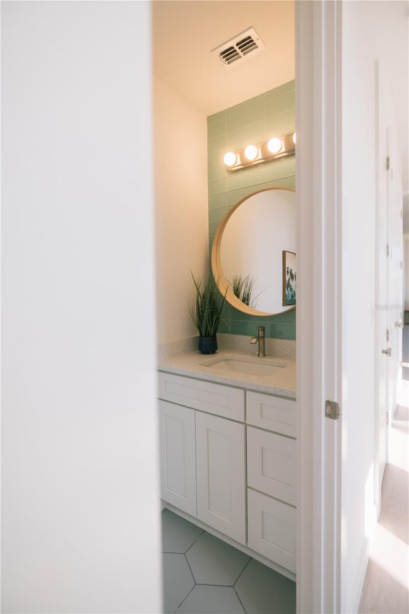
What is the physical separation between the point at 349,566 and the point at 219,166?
2.26m

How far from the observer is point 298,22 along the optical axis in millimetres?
971

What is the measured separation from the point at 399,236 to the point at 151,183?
3472 mm

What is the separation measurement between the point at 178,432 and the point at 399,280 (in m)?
2.77

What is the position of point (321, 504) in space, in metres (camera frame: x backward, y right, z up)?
(-1.00, 0.37, -0.62)

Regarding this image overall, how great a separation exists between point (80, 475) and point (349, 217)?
1064 mm

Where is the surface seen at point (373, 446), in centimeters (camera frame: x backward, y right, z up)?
(-168, 89, -74)

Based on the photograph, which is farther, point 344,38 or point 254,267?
point 254,267

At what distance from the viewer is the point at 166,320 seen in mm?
2021

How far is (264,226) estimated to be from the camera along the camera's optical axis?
211 centimetres

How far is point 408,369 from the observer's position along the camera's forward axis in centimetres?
473

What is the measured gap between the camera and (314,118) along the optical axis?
952mm

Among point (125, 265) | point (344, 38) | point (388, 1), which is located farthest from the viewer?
point (388, 1)

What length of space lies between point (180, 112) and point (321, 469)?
7.05 ft

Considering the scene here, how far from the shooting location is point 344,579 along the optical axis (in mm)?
1036

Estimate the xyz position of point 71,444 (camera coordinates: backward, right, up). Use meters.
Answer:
(-0.22, -0.09, -0.10)

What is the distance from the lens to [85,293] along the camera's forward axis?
0.76 ft

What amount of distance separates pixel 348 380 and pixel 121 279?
3.33ft

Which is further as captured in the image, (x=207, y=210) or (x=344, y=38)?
(x=207, y=210)

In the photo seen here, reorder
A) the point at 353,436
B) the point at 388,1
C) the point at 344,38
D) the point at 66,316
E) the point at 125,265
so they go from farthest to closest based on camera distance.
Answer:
1. the point at 388,1
2. the point at 353,436
3. the point at 344,38
4. the point at 125,265
5. the point at 66,316

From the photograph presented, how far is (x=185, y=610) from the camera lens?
1.28m

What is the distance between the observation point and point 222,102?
7.00ft

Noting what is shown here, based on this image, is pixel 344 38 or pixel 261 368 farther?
pixel 261 368
